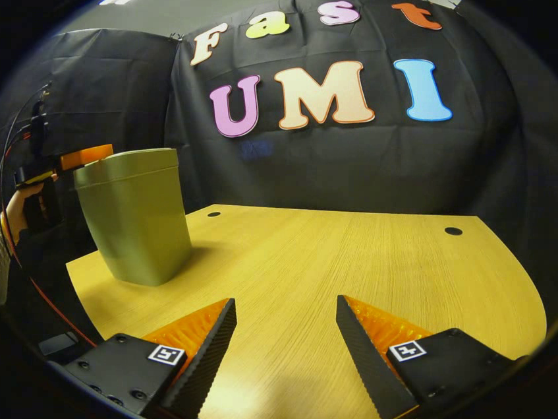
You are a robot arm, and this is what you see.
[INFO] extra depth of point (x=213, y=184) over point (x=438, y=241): 621 mm
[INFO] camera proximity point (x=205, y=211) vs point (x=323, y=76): point (x=323, y=76)
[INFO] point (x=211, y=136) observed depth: 963 mm
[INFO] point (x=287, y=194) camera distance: 858 mm
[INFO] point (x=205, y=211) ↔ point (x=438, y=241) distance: 886 mm
